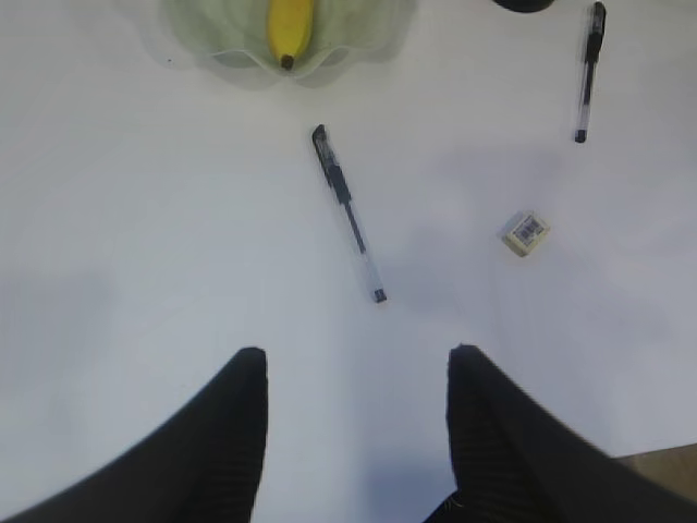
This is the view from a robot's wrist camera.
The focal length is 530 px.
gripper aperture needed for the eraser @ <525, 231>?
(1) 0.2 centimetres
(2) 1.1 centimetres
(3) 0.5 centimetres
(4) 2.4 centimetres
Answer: 4
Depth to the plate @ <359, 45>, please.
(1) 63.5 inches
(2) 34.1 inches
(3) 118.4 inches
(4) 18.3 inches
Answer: 4
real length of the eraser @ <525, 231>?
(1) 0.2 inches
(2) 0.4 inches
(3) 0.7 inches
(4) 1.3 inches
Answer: 4
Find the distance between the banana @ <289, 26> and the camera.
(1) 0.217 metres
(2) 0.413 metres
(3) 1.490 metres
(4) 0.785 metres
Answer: 2
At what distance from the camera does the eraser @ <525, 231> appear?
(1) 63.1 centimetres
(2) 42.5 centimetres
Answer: 2
